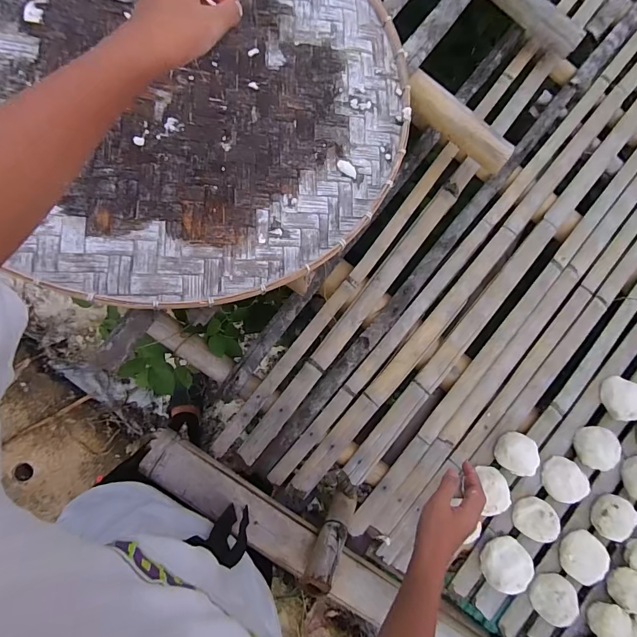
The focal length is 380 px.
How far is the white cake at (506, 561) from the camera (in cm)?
71.3
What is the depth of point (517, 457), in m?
0.72
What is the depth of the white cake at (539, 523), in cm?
72.8
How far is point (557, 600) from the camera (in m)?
0.69
